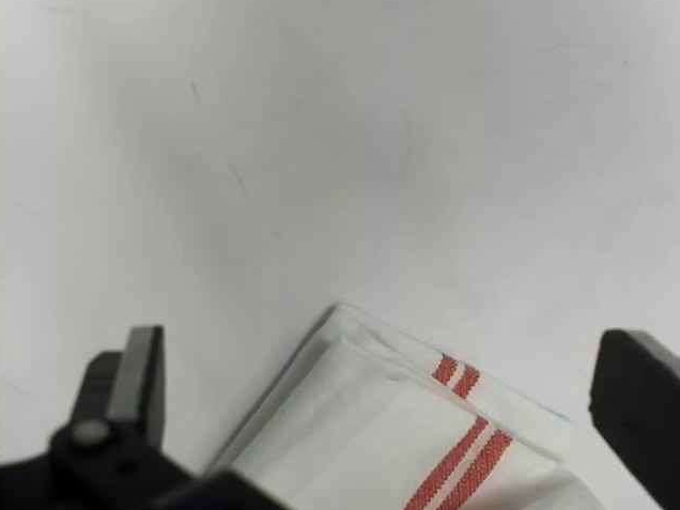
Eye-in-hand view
- Is point [235, 40] nearer than 0.8 m to the camera or not?
- yep
- How much distance separates the camera from the towel at pixel [356, 449]? Roughly is fine. Reply in plain English.
- Maybe 0.39 m.
- Which of point [678, 500] and point [425, 109] is the camera farther from? Reply in plain English.
- Looks like point [425, 109].
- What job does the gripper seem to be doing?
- Handling or folding a cloth
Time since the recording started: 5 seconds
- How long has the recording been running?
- 5 seconds
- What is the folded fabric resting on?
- It is lying on a plain, pale surface with a few faint scratches.
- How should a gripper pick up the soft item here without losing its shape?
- Pinch all the layers together at an edge and lift slowly so it stays folded.
- In terms of depth, which comes first from the camera: point [541, 389] or point [53, 25]? Reply in plain English.
- Point [53, 25] is closer.
